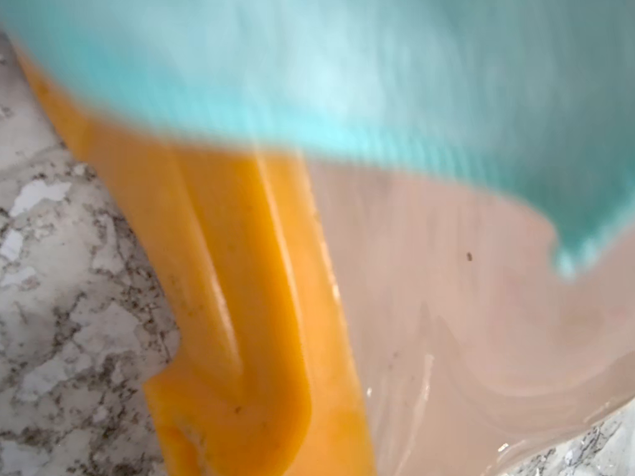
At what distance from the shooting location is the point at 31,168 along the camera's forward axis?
10.3cm

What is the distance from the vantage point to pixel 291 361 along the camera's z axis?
66 millimetres

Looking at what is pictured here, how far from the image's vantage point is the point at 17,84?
0.105 m

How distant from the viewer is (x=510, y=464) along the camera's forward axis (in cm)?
17.8

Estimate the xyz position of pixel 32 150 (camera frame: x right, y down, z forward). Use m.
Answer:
(-0.072, -0.020, 0.104)

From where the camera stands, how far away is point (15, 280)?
0.098 metres

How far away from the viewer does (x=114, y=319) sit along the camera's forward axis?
0.355 feet

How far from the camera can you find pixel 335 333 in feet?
0.226

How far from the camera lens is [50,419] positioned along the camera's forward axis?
0.097m

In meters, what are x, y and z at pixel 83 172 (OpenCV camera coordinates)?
(-0.062, -0.016, 0.109)

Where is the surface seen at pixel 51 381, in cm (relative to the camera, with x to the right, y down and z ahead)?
(-6.8, 3.4, 9.9)

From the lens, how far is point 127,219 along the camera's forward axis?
0.360 feet
